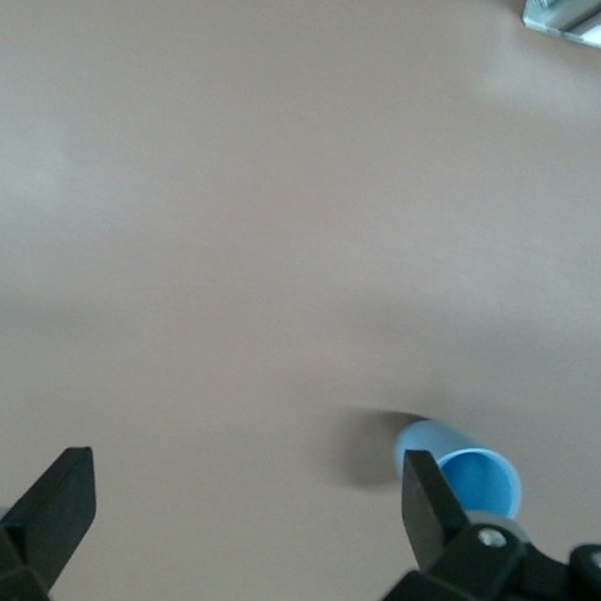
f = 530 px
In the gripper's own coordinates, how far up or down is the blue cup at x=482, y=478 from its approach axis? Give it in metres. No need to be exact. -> down 0.13 m
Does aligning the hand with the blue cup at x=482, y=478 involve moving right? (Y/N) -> Y
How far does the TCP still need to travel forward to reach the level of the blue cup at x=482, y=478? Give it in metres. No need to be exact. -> 0.27 m
